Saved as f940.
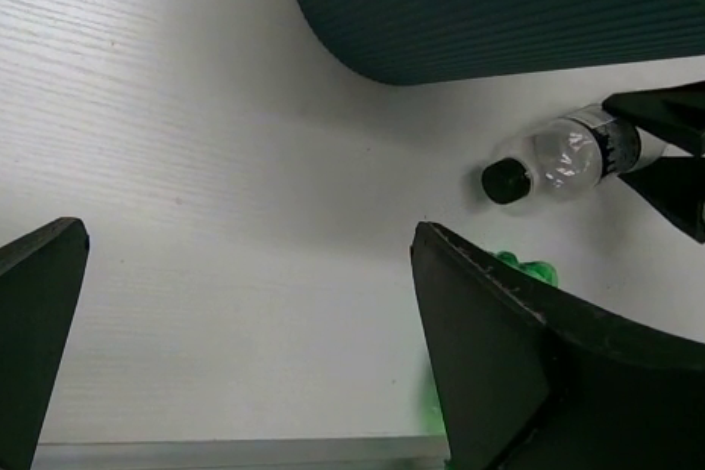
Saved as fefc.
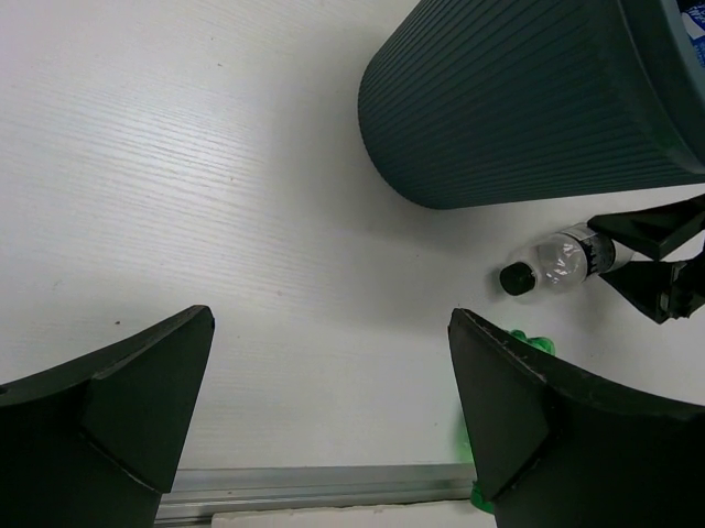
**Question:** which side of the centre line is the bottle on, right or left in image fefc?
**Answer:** Right

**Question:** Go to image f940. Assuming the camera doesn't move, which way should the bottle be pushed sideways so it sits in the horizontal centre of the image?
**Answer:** Left

